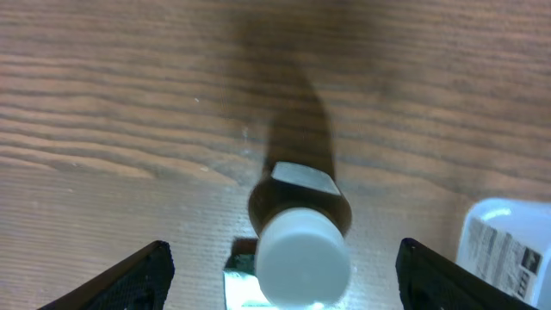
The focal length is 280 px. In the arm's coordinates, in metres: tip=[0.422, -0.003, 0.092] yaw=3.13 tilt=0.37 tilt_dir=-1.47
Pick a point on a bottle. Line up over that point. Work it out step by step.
Bottle: pixel (311, 282)
Spot straight below the gripper: (274, 254)
Gap right in the picture ≈ 0.012 m
Gap up in the picture ≈ -0.003 m
Picture right, in the arm's axes = (cos(yaw), sin(yaw)) = (cos(3.13), sin(3.13)) = (-1.000, 0.012)
Picture up, in the arm's axes = (-sin(yaw), cos(yaw)) = (-0.012, -1.000)
Move = gap right × picture right + gap up × picture up = 0.012 × (-1.000, 0.012) + (-0.003) × (-0.012, -1.000) = (-0.012, 0.003) m
Goal = tip + move = (0.422, -0.003) + (-0.012, 0.003) = (0.410, 0.000) m
Distance to move = √((-0.012)² + 0.003²) = 0.012 m
Lined up to begin with (within 0.02 m)? 0.012 < 0.02, so yes
